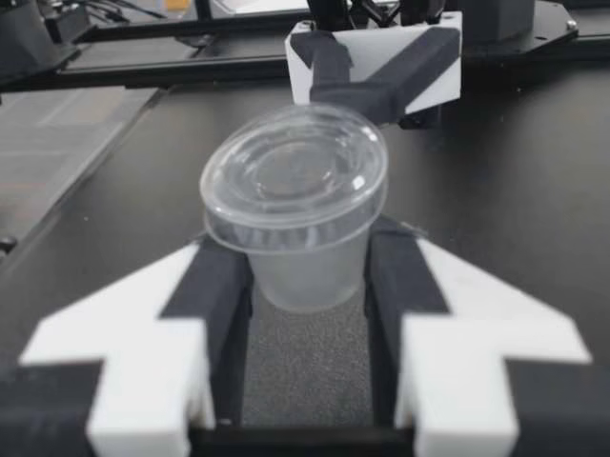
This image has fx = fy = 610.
**How far does the camera sit from the surface at column 355, row 301?**
32.6 centimetres or so.

**How far away does the surface at column 53, row 123 sit from the point where this was shot?**
309.1 centimetres or so.

**Is the surface at column 593, row 173 less than 30 centimetres away from where the picture was taken? (yes/no)**
no

**What's the depth of the surface at column 277, row 377 in this frame?**
I'd estimate 28.6 centimetres.

**Verify: the surface at column 457, row 189 has smaller depth from the camera than the surface at column 211, row 93. (yes/no)**
yes

**camera to the surface at column 596, row 183 distance pls**
39.9 centimetres or so.

